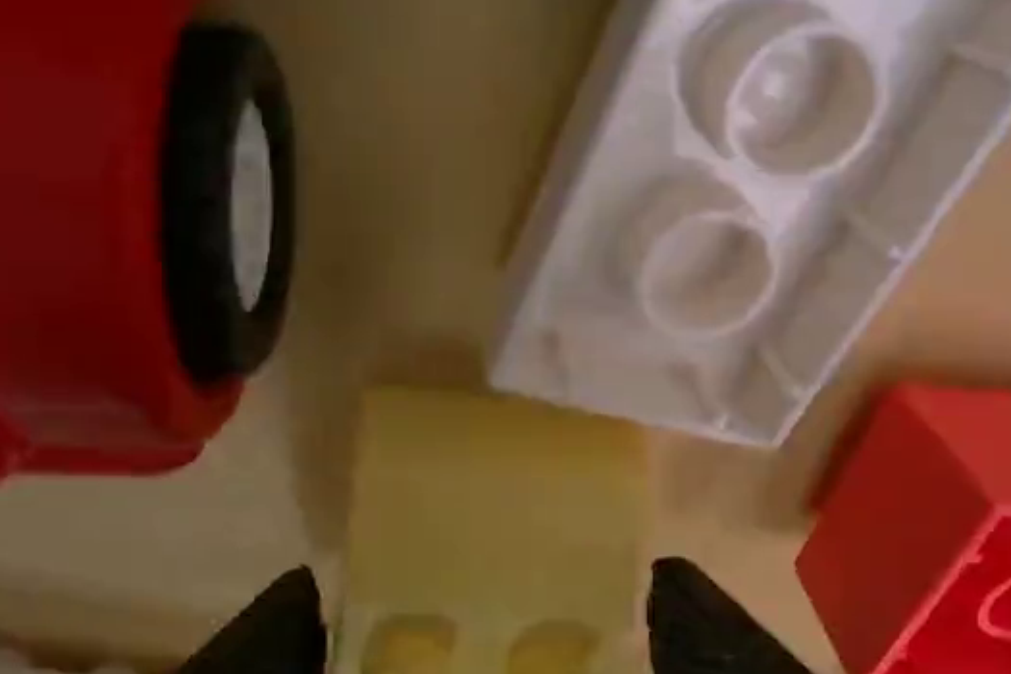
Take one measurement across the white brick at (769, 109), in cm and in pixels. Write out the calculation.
Real size ~ 3.3 cm
Edge pixels: (620, 1), (935, 230)
Size in the image = sqrt((935 - 620)**2 + (230 - 1)**2) = 389 px
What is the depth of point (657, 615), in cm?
9.1
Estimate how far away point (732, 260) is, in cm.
7.0
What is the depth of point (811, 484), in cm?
10.2
